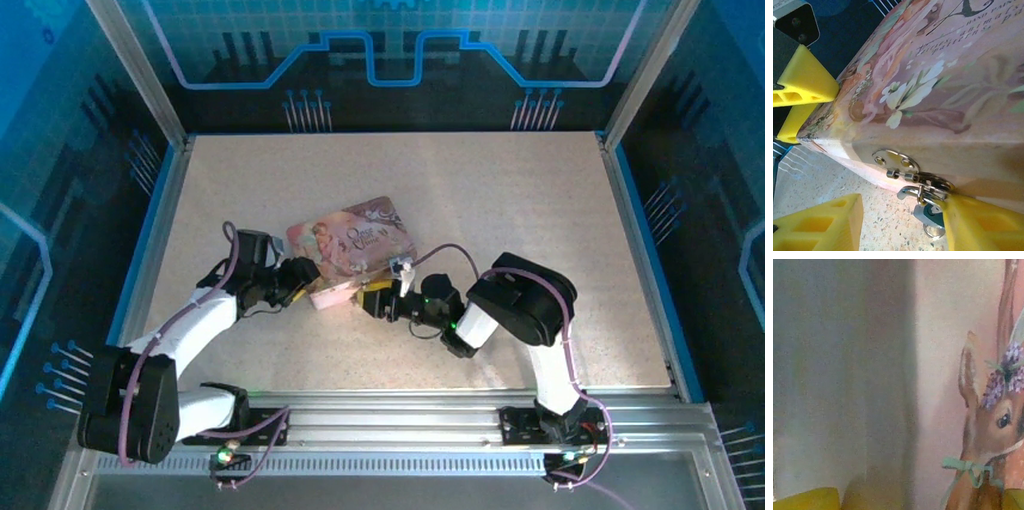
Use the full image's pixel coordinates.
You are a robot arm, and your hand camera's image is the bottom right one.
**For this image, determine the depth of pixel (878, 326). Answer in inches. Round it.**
3 inches

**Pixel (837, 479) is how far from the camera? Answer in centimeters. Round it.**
9 centimeters

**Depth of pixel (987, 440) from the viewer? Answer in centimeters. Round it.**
8 centimeters

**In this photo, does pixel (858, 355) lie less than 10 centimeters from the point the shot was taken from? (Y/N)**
Y

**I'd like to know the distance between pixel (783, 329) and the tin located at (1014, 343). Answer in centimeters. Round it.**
7 centimeters

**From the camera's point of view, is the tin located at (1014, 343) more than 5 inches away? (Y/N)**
N

